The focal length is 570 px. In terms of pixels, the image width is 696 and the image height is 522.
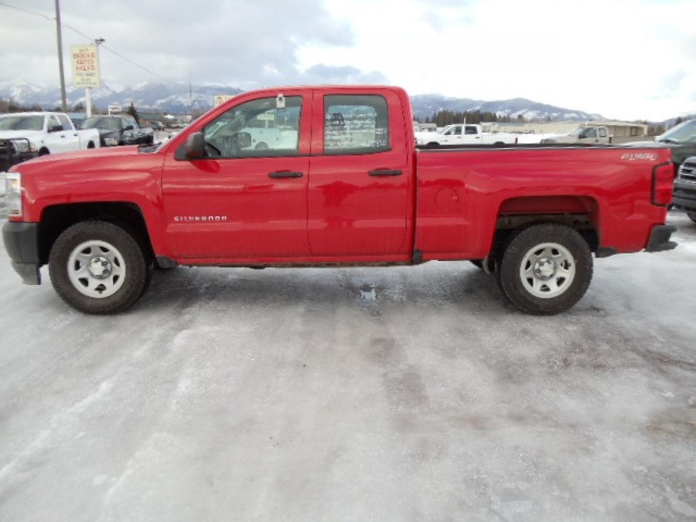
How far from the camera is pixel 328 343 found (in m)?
4.33

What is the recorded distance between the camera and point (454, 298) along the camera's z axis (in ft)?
17.9

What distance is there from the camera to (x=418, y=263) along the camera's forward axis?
4879 mm

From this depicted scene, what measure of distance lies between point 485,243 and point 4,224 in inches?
162

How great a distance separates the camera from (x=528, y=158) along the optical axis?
467cm

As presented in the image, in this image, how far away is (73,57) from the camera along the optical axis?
45250mm

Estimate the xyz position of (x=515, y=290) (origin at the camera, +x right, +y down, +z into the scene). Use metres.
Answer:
(1.43, 0.25, 4.89)

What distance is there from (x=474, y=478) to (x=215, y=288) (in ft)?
12.1

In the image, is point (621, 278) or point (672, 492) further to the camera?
point (621, 278)

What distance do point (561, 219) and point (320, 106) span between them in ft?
7.55

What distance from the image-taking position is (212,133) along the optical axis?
480cm

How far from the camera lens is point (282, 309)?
202 inches

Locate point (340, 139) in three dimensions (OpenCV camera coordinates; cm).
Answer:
(-6, -101, 477)

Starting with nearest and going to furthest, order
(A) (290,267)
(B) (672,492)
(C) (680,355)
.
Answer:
(B) (672,492)
(C) (680,355)
(A) (290,267)

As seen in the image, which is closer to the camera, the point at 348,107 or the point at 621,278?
the point at 348,107

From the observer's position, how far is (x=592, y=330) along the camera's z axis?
15.2 feet

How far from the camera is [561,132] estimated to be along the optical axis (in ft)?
243

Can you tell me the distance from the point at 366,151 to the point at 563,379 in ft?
7.57

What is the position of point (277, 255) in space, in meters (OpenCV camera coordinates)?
(-0.59, -0.05, 4.85)

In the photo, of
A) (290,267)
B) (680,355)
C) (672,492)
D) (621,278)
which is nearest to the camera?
(672,492)

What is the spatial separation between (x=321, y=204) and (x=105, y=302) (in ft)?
6.69

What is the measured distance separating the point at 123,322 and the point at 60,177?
4.27ft

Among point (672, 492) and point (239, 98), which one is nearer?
point (672, 492)
